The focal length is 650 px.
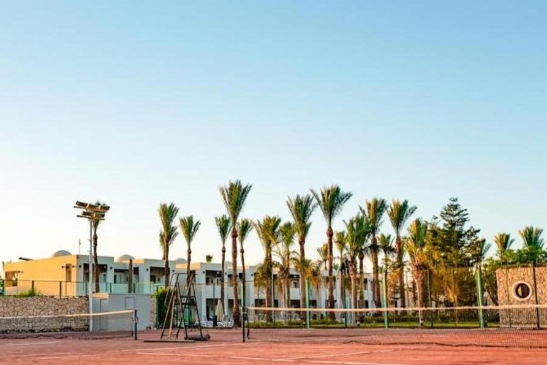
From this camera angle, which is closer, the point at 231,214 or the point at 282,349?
the point at 282,349

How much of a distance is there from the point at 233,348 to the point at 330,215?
43.9 m

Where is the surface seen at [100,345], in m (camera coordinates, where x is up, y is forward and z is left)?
(-6.39, 24.54, 6.74)

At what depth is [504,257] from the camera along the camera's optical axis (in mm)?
76294

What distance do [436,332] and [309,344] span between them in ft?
41.1

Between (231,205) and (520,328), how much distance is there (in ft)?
120

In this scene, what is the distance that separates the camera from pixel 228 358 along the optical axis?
1684cm

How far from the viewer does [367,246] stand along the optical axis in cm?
7024

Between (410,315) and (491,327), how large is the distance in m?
23.8

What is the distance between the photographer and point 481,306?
91.7ft

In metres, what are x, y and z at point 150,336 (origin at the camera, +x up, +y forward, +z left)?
(-8.16, 33.43, 6.51)

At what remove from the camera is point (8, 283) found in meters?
76.3

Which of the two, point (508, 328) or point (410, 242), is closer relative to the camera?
point (508, 328)

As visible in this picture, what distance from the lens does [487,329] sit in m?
35.1

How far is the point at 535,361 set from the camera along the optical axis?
15139mm

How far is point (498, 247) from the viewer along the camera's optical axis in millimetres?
73862

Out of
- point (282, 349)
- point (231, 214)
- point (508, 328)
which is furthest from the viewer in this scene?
point (231, 214)

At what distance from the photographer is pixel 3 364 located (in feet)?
52.5

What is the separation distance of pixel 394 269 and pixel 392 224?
5.01 meters

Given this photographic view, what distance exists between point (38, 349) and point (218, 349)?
281 inches

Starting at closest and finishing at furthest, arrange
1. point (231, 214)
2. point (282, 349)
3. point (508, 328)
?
point (282, 349) → point (508, 328) → point (231, 214)

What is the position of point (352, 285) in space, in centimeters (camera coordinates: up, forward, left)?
(-942, 5927, -703)
